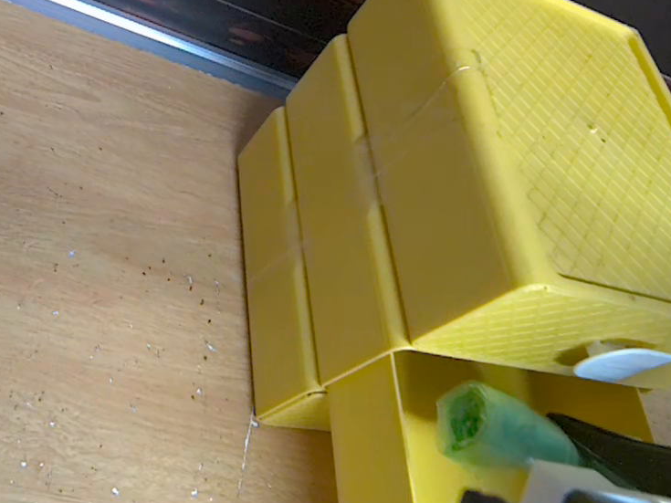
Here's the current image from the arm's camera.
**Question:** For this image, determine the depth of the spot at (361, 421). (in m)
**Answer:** approximately 0.341 m

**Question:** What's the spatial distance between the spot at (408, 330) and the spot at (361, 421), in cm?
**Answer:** approximately 5.9 cm

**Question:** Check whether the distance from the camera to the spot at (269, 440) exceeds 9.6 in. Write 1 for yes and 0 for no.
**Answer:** 1

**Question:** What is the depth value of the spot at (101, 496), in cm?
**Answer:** approximately 34.5 cm

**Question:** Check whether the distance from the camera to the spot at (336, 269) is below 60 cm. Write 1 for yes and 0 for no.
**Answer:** 1

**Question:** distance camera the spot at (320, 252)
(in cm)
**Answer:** approximately 37.5 cm

